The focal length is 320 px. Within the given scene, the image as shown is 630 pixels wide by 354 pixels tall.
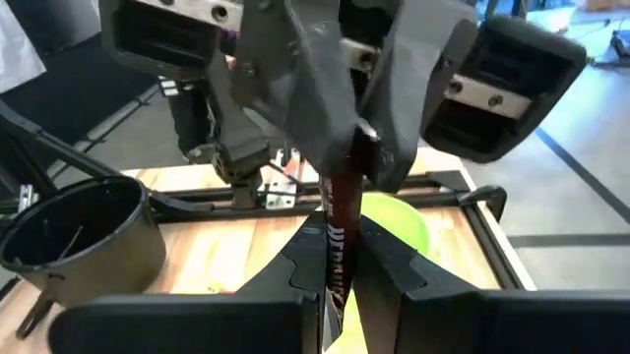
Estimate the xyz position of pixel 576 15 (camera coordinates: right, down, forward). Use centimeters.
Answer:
(319.4, -194.8, 385.5)

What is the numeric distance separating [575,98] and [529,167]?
1.243 meters

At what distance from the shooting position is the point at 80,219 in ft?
1.628

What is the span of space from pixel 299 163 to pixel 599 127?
2608 mm

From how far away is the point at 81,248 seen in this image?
501mm

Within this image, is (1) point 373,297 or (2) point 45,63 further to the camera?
(2) point 45,63

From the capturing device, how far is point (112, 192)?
49.6 cm

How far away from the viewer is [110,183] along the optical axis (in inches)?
19.37

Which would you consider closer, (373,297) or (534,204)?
(373,297)

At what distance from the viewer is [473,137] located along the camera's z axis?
6.18 inches

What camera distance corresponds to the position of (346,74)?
2.96 inches

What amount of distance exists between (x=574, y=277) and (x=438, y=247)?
1.282 meters

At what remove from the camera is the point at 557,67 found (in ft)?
0.424

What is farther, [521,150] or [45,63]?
[45,63]

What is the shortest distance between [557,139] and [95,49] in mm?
3841

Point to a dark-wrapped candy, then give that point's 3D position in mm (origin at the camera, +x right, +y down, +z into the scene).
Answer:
(339, 197), at (7, 6, 85)

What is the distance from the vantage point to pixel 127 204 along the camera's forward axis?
50.0cm

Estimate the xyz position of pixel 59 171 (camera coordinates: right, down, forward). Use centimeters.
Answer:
(-46.2, -0.8, 57.9)
